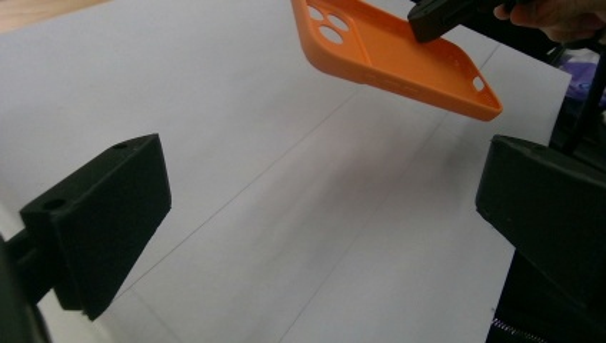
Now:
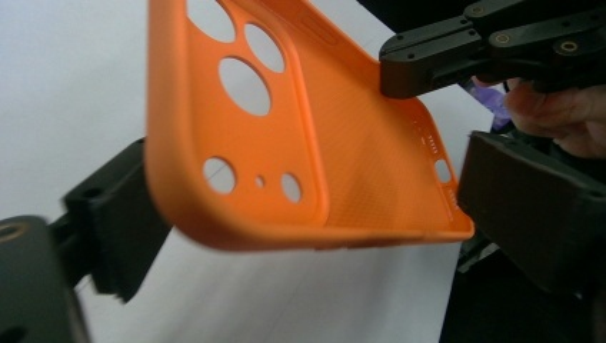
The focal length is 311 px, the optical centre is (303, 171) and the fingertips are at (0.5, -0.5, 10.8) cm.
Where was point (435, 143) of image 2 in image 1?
[470, 67]
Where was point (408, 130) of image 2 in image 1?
[441, 59]
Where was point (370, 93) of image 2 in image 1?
[407, 40]
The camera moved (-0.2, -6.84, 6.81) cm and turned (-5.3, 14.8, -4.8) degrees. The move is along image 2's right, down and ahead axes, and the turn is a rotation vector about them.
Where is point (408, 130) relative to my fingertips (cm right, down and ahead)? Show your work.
Match in image 1: (441, 59)
Lens distortion: small
With the camera's turn undone = (441, 59) rotated by (5.3, -14.8, 4.8) degrees = (365, 44)
Disparity in y = 44 - 130 = -86 px
Pixels from centre = 44 - 171 = -127 px
Depth = (focal length · move down - pixels from centre · move ahead) / disparity = (311 · (-6.84) - (-127) · 6.81) / (-86) = (-2127.24 - (-864.87)) / (-86) = -1262.37 / (-86) = 14.7 cm
Right of the camera = (x - centre x) · depth / focal length = (408 - 303) · 14.7 / 311 = 5.0 cm
Down from the camera = (y - centre y) · depth / focal length = (130 - 171) · 14.7 / 311 = -1.9 cm
Offset = (right, down, depth) - fingertips = (5.0, -1.9, 14.7) - (0.5, -0.5, 10.8) = (4.5, -1.4, 3.9) cm
Between the fingers? no
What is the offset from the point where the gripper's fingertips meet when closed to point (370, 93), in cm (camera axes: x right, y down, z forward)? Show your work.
Match in image 1: (407, 40)
Lens distortion: small
With the camera's turn undone = (407, 40) rotated by (5.3, -14.8, 4.8) degrees = (337, 19)
Disparity in y = 19 - 93 = -74 px
Pixels from centre = 19 - 171 = -152 px
Depth = (focal length · move down - pixels from centre · move ahead) / disparity = (311 · (-6.84) - (-152) · 6.81) / (-74) = (-2127.24 - (-1035.12)) / (-74) = -1092.12 / (-74) = 14.8 cm
Right of the camera = (x - centre x) · depth / focal length = (370 - 303) · 14.8 / 311 = 3.2 cm
Down from the camera = (y - centre y) · depth / focal length = (93 - 171) · 14.8 / 311 = -3.7 cm
Offset = (right, down, depth) - fingertips = (3.2, -3.7, 14.8) - (0.5, -0.5, 10.8) = (2.7, -3.2, 4.0) cm
Between the fingers? no
